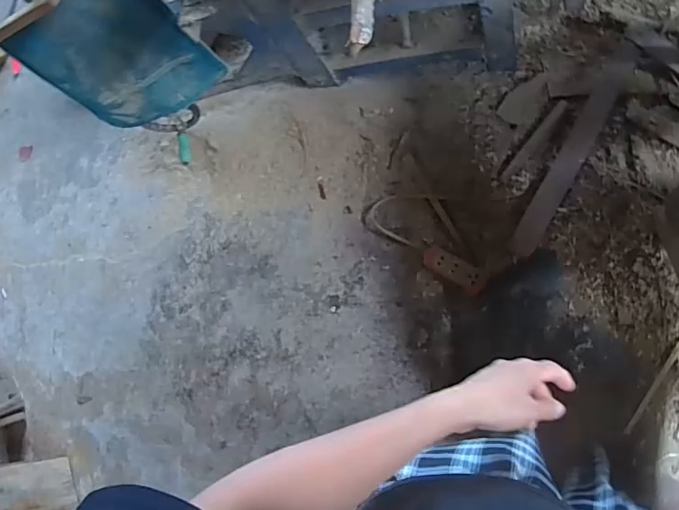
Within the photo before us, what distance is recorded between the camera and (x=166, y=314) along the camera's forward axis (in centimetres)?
152.5

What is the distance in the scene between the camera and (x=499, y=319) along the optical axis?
49.29 inches

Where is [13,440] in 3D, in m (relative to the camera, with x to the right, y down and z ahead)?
(-1.213, 0.618, 1.702)

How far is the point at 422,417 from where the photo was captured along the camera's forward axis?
1.335 feet

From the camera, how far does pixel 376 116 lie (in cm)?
141.6

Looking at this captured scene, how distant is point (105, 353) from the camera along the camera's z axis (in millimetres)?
1561

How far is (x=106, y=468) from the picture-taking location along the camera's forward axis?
1478mm

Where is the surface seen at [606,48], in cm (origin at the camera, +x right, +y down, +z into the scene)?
(67.6, -56.8, 127.8)

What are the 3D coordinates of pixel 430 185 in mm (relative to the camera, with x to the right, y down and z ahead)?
(219, -170, 1343)

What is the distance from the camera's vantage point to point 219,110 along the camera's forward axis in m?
1.55

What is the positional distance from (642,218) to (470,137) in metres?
0.46

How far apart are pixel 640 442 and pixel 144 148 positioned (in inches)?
64.34

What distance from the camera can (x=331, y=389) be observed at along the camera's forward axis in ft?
4.38

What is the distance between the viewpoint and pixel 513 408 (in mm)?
439
